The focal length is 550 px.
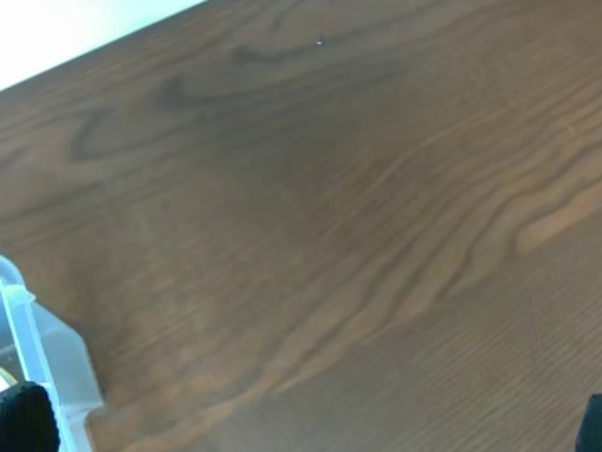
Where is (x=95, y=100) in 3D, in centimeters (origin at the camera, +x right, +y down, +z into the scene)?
(-18.2, -11.1, 48.9)

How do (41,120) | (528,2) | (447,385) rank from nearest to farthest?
(447,385), (41,120), (528,2)

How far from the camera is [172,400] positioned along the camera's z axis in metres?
0.402

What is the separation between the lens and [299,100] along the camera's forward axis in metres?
0.486

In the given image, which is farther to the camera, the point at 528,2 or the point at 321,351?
the point at 528,2

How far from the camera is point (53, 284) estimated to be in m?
0.434

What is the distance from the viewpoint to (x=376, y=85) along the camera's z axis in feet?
1.606

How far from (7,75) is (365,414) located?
0.415m

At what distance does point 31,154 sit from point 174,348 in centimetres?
21.4

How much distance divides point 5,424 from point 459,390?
1.217ft

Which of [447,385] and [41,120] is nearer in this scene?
[447,385]

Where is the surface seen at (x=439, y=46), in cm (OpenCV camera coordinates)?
(12.7, -16.5, 50.2)

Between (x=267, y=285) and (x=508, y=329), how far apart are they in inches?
7.42

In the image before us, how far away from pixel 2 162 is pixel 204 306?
220 mm

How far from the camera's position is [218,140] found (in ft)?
1.554

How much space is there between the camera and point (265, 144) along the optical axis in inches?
18.56

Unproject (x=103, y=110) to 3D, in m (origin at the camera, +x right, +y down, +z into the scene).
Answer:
(-0.174, -0.102, 0.486)

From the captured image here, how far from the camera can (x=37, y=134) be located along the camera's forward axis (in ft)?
1.572

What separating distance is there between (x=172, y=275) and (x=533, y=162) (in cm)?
31.4

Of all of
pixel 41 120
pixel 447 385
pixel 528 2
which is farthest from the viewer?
pixel 528 2

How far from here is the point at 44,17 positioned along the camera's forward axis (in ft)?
1.456

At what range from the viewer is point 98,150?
1.550 ft

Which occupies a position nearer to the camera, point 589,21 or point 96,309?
point 96,309
